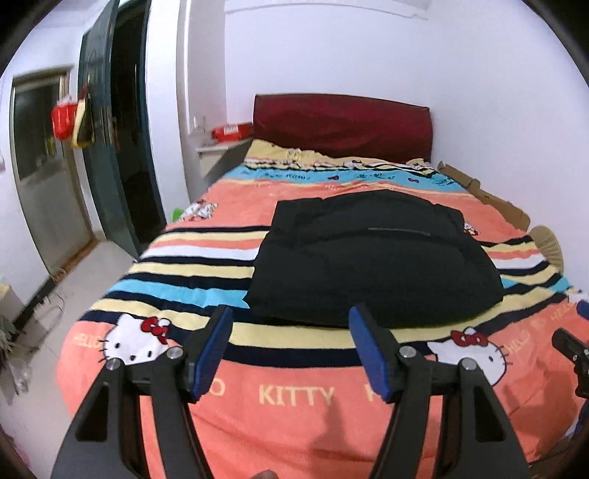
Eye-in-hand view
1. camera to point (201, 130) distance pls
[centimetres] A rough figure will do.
135 cm
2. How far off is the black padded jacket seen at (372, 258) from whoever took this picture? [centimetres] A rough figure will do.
33 cm
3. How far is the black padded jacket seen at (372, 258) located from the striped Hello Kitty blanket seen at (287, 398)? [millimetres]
236 mm
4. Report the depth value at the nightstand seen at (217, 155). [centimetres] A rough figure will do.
140 cm
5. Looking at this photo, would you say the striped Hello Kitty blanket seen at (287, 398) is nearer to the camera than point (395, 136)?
Yep
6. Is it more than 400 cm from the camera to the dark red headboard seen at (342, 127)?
Nope
